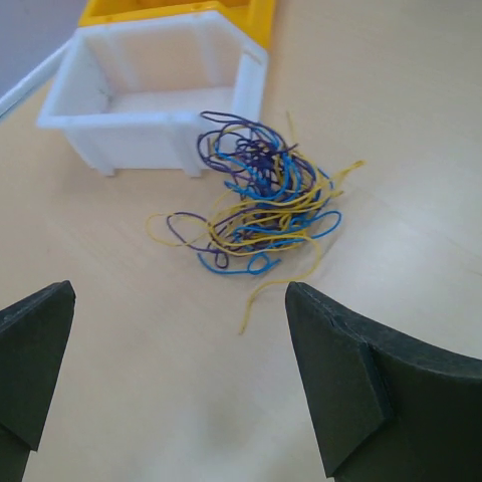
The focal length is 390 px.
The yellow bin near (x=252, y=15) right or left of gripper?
right
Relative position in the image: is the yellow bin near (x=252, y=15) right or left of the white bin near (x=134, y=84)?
right
